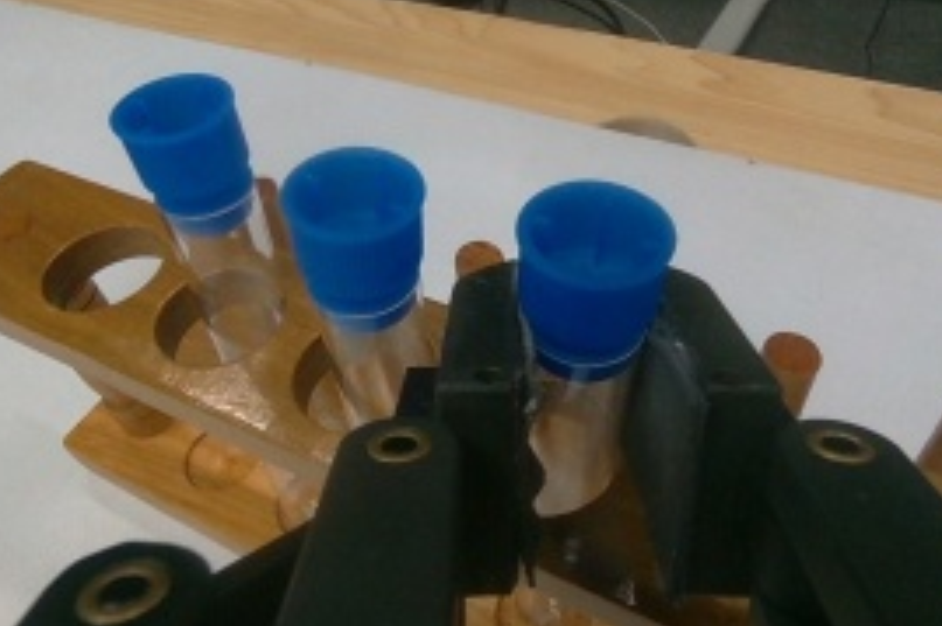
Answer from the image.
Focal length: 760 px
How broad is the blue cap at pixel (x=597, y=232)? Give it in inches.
0.5 inches

